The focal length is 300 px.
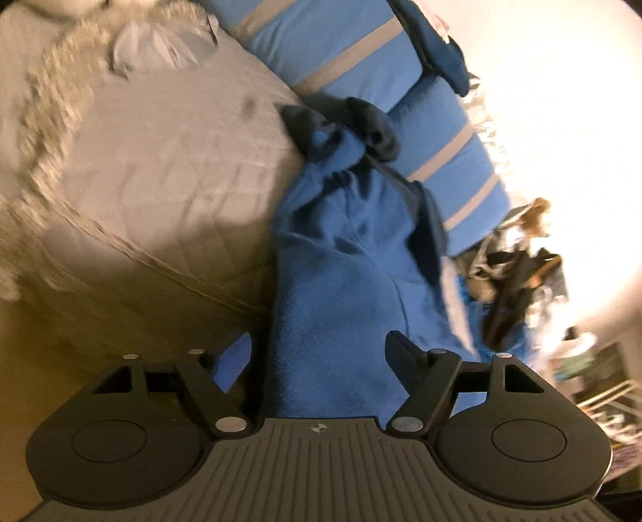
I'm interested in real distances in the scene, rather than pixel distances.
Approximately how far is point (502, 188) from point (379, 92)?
0.524 meters

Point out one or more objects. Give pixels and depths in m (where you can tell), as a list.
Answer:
- blue fleece garment [340,281]
- quilted grey bedspread [168,168]: 0.229 m

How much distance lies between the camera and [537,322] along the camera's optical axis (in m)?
0.880

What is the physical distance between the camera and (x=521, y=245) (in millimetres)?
902

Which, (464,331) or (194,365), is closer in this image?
(194,365)

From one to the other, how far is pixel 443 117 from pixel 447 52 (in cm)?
17.8

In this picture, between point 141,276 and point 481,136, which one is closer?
point 141,276

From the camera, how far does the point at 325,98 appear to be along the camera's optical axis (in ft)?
1.865

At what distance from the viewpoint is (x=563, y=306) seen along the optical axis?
3.148 feet

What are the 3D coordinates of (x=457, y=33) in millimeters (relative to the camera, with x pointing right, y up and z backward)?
(423, 704, -638)

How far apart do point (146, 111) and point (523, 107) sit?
1126 mm

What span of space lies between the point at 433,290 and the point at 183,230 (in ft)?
1.671

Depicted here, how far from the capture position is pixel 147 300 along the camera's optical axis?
18.3cm

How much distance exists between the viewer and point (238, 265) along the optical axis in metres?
0.260

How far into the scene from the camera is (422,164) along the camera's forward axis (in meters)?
0.700

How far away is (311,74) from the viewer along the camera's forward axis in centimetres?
52.7

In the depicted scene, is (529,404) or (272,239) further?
(272,239)

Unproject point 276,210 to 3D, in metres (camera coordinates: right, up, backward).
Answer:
(-0.048, 0.056, -0.320)
